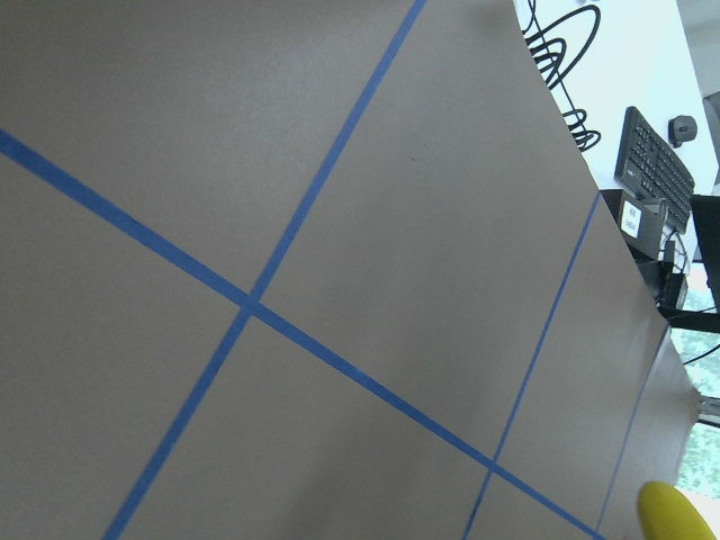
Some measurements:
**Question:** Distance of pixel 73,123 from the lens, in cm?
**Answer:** 27.6 cm

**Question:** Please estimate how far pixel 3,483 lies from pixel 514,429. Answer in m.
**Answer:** 0.522 m

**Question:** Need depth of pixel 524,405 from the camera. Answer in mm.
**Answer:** 640 mm

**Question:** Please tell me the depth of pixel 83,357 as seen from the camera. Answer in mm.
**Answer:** 291 mm

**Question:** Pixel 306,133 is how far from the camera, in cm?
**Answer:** 37.9 cm

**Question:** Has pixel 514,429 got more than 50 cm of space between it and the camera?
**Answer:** yes

